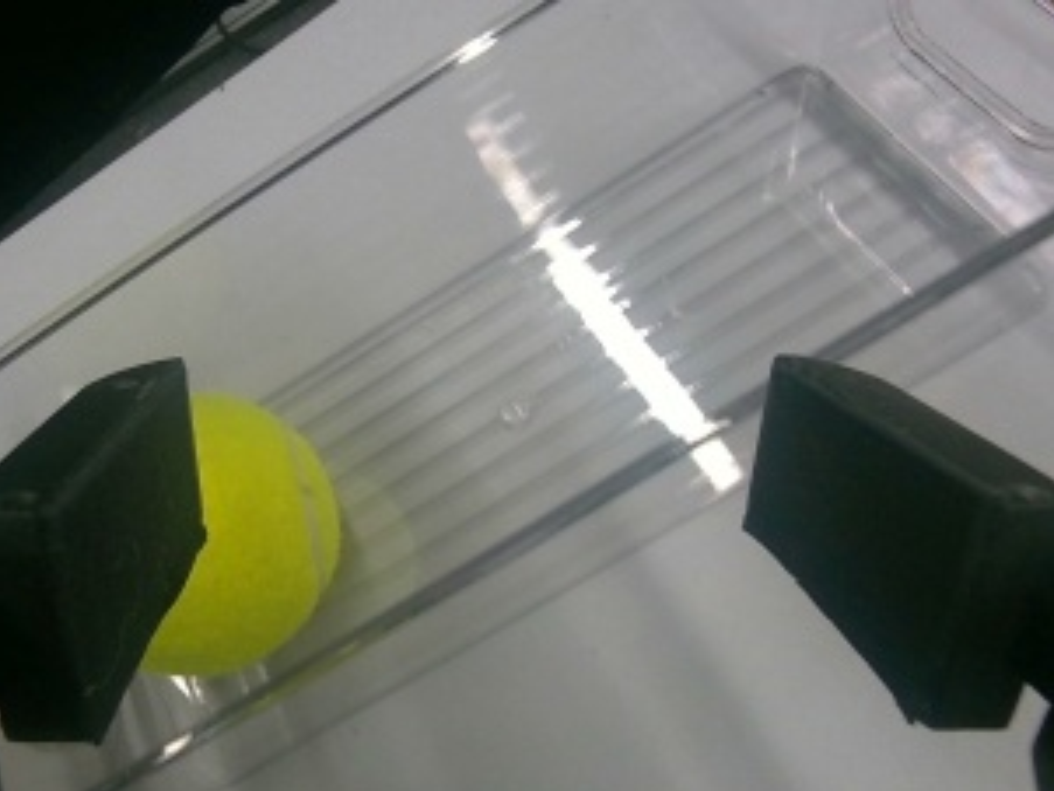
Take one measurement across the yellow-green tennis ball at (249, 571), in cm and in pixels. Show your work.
Actual size ≈ 6.0 cm
Opposite edges: (230, 674), (278, 419)
Size in pixels = √((278 - 230)² + (674 - 419)²) = 259 px
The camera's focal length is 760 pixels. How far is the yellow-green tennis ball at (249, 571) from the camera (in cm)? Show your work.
Depth = focal length · actual size / size in pixels = 760 · 6.0 / 259 = 17.6 cm
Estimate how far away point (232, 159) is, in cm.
27.4
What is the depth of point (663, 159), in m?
0.223
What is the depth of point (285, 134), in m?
0.271
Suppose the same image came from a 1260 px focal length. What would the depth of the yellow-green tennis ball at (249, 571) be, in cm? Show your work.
Depth = focal length · actual size / size in pixels = 1260 · 6.0 / 259 = 29.2 cm
